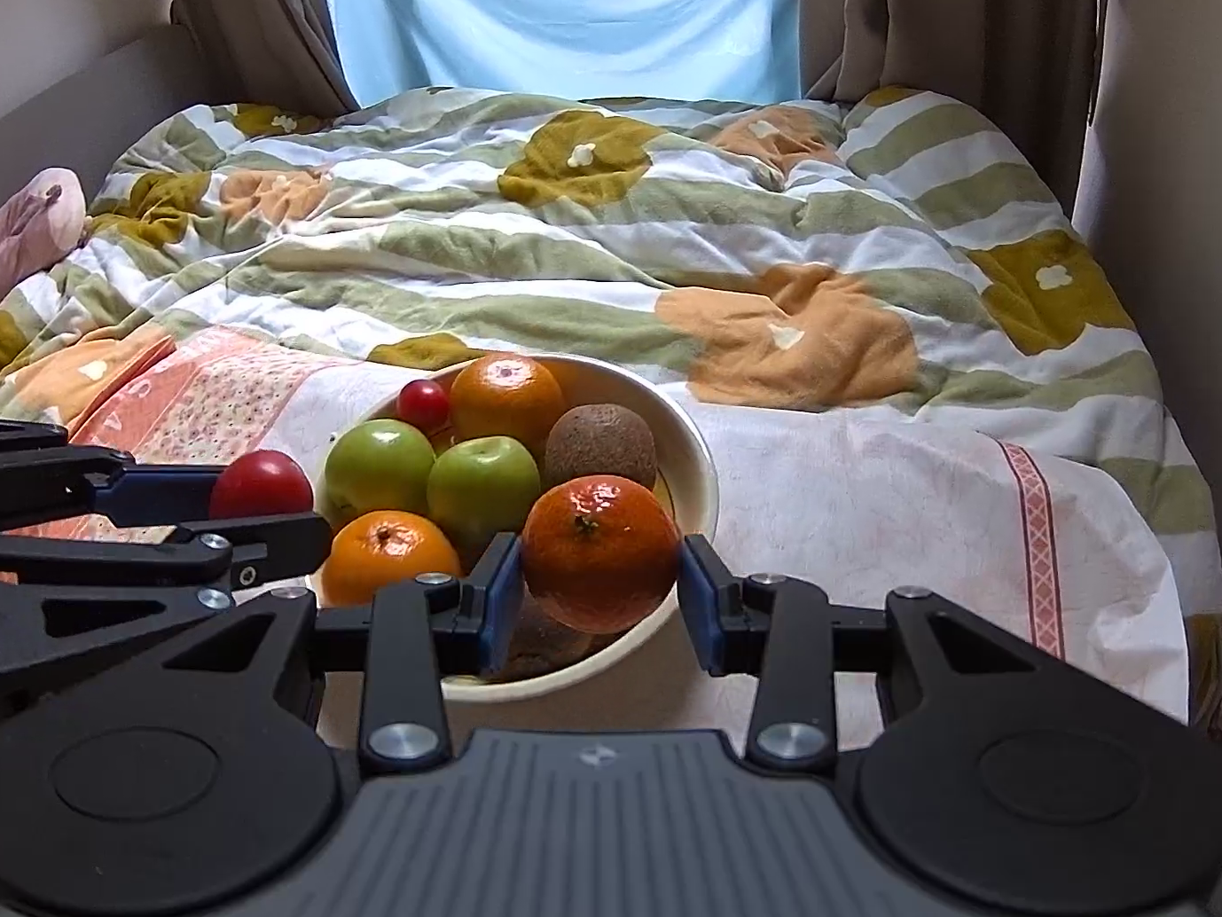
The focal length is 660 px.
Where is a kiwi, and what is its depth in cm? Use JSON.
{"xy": [597, 437], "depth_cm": 30.1}
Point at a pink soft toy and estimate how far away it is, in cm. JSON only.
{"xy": [35, 230], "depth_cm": 84.2}
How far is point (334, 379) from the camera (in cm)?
44.0
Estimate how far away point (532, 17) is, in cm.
137.9
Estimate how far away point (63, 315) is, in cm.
83.1
